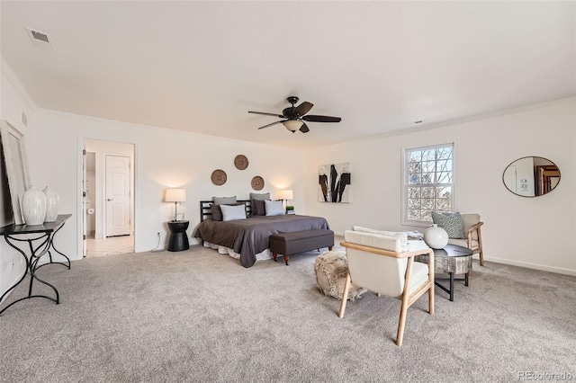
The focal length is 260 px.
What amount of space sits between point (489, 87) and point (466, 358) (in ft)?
10.1

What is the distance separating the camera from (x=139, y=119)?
459cm

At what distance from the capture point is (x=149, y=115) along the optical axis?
4.38 m

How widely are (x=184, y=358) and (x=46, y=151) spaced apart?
171 inches

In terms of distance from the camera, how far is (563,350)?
73.6 inches

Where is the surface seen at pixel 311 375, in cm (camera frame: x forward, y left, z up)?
(161, -15, -115)

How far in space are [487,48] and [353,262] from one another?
2291 millimetres

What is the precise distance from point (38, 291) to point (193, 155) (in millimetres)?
3430

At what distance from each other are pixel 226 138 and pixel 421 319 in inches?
205

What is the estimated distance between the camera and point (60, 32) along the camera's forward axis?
2.12 metres

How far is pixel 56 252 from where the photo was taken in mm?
4082

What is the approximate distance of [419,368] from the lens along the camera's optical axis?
1.67 meters

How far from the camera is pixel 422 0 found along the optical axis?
1766 mm

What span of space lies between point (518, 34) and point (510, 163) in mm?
2644

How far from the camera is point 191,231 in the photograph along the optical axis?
18.3 feet

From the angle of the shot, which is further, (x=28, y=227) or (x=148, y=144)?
(x=148, y=144)

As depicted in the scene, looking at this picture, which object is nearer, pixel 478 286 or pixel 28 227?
pixel 28 227

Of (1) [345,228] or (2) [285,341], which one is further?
(1) [345,228]

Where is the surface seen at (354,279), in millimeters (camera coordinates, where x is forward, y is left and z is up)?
(2322, -593, -786)

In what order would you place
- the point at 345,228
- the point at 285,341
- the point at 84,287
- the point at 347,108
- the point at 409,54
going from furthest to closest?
the point at 345,228 > the point at 347,108 > the point at 84,287 > the point at 409,54 > the point at 285,341

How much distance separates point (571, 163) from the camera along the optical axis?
3.59 metres

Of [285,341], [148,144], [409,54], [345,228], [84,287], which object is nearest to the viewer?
[285,341]

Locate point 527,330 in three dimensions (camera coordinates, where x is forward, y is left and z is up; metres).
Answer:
(2.12, -1.96, -1.14)
